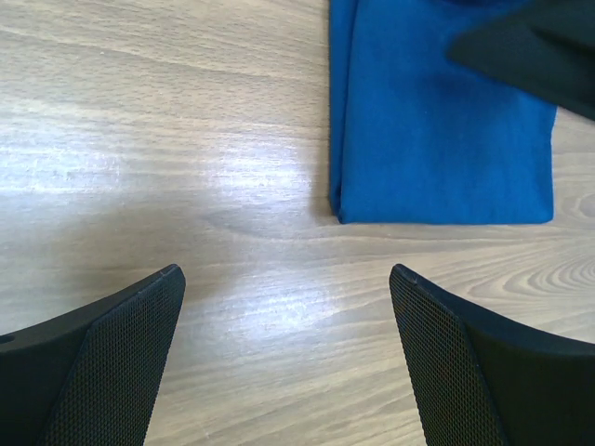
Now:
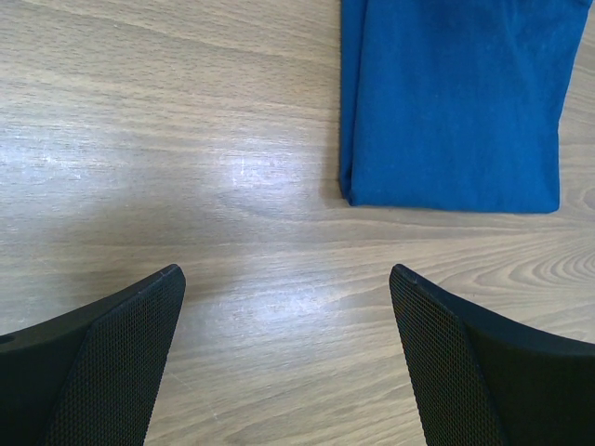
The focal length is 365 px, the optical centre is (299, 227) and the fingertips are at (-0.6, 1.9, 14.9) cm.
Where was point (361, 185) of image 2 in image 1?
[351, 203]
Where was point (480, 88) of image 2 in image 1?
[470, 102]
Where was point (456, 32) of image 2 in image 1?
[446, 49]
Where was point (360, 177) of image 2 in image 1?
[349, 194]
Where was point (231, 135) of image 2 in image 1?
[220, 156]
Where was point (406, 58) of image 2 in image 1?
[395, 75]
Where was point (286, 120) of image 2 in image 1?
[275, 139]
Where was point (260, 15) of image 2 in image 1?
[248, 36]
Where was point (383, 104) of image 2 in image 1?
[372, 122]
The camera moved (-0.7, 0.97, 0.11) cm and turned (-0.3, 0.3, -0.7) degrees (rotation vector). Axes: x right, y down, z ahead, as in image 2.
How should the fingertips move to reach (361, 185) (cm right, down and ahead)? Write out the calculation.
In image 1: (351, 203)
Lens distortion: small
Without the rotation = (351, 203) rotated by (0.3, -0.3, 0.7) degrees = (349, 202)
Shift in y = 202 - 185 = 17 px
Pixels from centre = 202 - 227 = -25 px
Depth = (focal length · move down - pixels from centre · move ahead) / shift = (365 · 0.97 - (-25) · 0.11) / 17 = (354.05 - (-2.75)) / 17 = 356.8 / 17 = 21.0 cm
Right of the camera = (x - centre x) · depth / focal length = (361 - 299) · 21.0 / 365 = 3.6 cm
Down from the camera = (y - centre y) · depth / focal length = (185 - 227) · 21.0 / 365 = -2.4 cm
Offset = (right, down, depth) - fingertips = (3.6, -2.4, 21.0) - (-0.6, 1.9, 14.9) = (4.2, -4.3, 6.1) cm
Would closing now pinch that exact spot? no
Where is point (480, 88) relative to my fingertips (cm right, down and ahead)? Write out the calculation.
In image 1: (470, 102)
Lens distortion: small
Without the rotation = (470, 102) rotated by (0.3, -0.3, 0.7) degrees = (470, 102)
Shift in y = 102 - 88 = 14 px
Pixels from centre = 102 - 227 = -125 px
Depth = (focal length · move down - pixels from centre · move ahead) / shift = (365 · 0.97 - (-125) · 0.11) / 14 = (354.05 - (-13.75)) / 14 = 367.8 / 14 = 26.3 cm
Right of the camera = (x - centre x) · depth / focal length = (480 - 299) · 26.3 / 365 = 13.0 cm
Down from the camera = (y - centre y) · depth / focal length = (88 - 227) · 26.3 / 365 = -10.0 cm
Offset = (right, down, depth) - fingertips = (13.0, -10.0, 26.3) - (-0.6, 1.9, 14.9) = (13.6, -11.9, 11.4) cm
Would closing now pinch that exact spot? no
